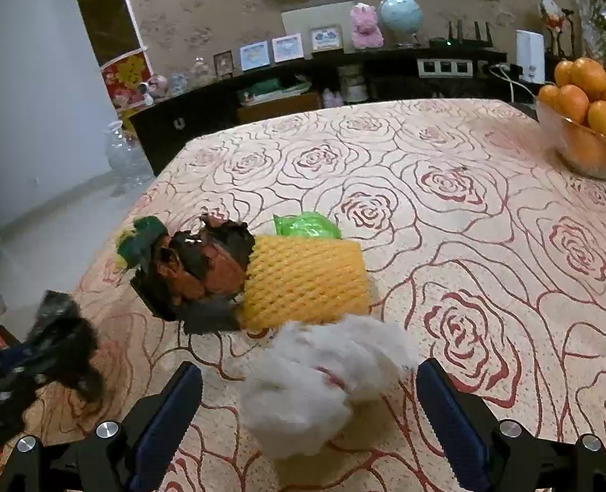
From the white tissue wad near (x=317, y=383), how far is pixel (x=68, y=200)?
279.8cm
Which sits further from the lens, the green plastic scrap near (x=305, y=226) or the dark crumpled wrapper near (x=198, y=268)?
the green plastic scrap
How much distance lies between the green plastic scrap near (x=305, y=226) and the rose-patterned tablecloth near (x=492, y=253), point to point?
14.4cm
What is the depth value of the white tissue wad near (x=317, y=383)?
12.1cm
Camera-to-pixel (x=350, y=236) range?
25.6cm
